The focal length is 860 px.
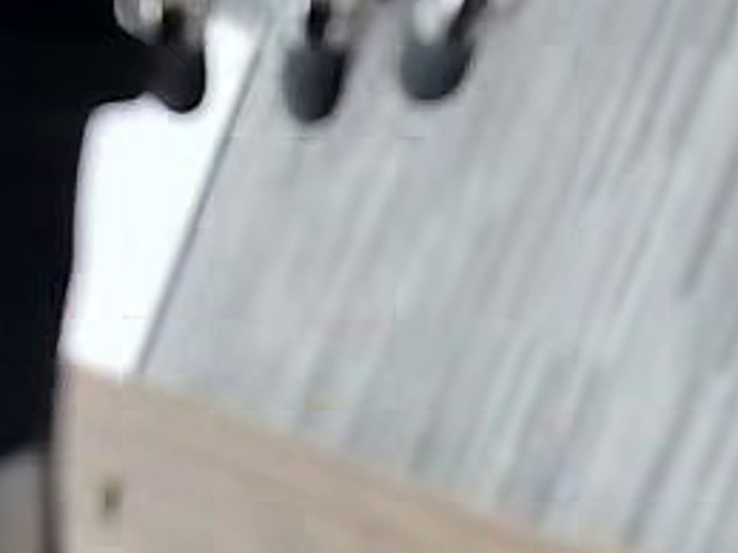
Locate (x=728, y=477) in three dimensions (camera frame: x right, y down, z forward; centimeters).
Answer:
(36.7, 21.1, 99.5)

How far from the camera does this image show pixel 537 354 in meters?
1.39

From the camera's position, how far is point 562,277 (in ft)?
4.51

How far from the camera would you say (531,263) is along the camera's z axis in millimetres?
1446

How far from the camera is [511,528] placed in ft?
0.85

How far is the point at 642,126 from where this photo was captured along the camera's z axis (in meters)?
1.36

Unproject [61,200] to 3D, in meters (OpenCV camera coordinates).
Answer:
(-0.022, -0.006, 0.060)

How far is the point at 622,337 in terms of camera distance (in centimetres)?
123.3

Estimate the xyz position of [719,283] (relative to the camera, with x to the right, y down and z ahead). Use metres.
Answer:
(0.400, 0.008, 1.116)

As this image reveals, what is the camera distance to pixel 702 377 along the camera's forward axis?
108.1cm

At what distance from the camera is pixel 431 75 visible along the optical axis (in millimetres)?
160

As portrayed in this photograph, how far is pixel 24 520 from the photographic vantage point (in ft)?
0.20
